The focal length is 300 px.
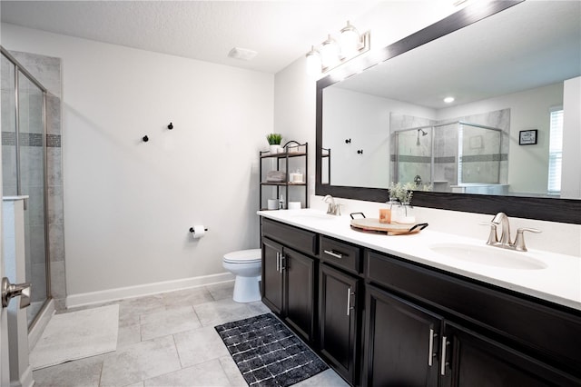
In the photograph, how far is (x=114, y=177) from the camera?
2.82 metres

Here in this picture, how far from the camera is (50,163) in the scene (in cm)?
257

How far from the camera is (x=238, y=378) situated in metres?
1.75

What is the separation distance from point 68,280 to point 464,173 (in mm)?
3203

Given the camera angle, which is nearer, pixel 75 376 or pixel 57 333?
pixel 75 376

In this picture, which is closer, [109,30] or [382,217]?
[382,217]

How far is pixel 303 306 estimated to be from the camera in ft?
6.59

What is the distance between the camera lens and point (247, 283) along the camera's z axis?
9.22ft

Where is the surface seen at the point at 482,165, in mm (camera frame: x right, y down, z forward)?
(979, -141, 1552)

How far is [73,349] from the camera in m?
2.03

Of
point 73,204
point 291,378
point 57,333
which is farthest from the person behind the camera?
point 73,204

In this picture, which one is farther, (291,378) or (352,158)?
(352,158)

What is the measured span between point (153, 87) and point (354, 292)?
2641mm

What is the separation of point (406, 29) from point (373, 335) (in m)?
1.82

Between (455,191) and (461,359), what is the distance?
2.96ft

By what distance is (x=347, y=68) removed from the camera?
2424mm

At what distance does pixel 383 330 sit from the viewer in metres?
1.38

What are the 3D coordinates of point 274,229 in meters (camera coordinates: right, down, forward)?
(-0.12, 0.28, 2.39)

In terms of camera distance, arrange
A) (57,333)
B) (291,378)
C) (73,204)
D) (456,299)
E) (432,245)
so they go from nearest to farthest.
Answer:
(456,299), (432,245), (291,378), (57,333), (73,204)

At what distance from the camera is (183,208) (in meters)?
3.13

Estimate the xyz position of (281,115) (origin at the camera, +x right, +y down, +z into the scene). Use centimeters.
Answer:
(-10, -86, 338)

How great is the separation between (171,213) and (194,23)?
175 cm

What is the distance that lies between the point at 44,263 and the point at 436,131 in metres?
3.11
